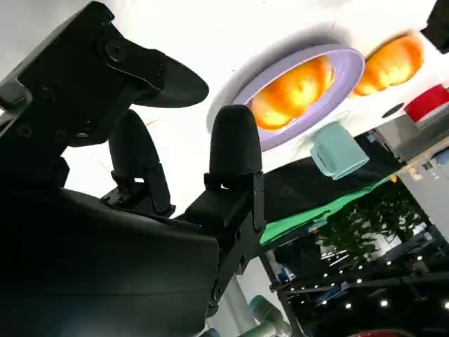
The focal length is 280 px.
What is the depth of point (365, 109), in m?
0.548
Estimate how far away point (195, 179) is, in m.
0.467
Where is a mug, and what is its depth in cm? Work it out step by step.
Pixel: (338, 150)
Edge pixels: (317, 166), (353, 138)
Size in pixels = √((353 − 317)² + (166 − 138)²) = 46 px
Real size ≈ 8.6 cm
Depth = focal length × real size ÷ size in pixels = 280 × 8.6 ÷ 46 = 52.3 cm
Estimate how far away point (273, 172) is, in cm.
97.2
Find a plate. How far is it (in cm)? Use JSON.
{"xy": [347, 78], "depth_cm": 34.4}
